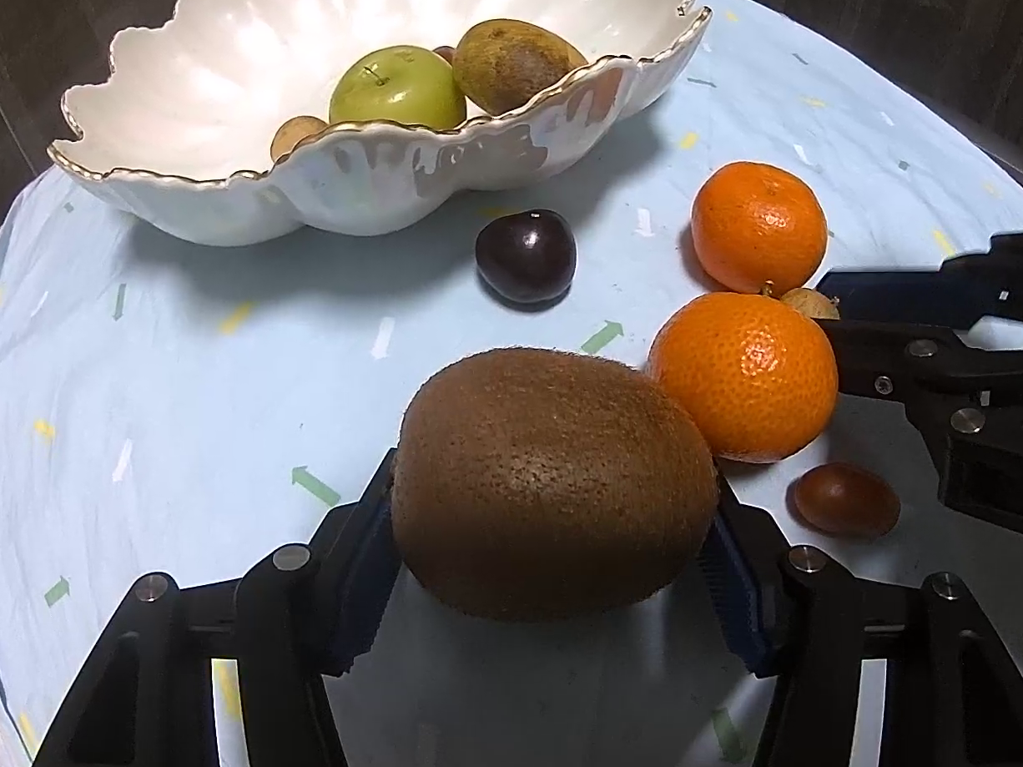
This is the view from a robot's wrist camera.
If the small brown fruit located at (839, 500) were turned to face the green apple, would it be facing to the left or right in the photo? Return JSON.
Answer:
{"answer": "left"}
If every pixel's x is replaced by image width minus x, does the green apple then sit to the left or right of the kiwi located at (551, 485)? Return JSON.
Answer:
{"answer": "right"}
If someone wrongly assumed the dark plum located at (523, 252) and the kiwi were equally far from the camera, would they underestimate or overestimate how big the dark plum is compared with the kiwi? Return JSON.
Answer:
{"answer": "underestimate"}
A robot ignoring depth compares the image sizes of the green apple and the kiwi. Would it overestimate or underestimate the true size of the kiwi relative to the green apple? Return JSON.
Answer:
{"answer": "overestimate"}
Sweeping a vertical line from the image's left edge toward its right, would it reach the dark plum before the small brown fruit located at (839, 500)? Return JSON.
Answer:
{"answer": "yes"}
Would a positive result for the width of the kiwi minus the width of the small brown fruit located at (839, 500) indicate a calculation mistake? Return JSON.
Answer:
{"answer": "no"}
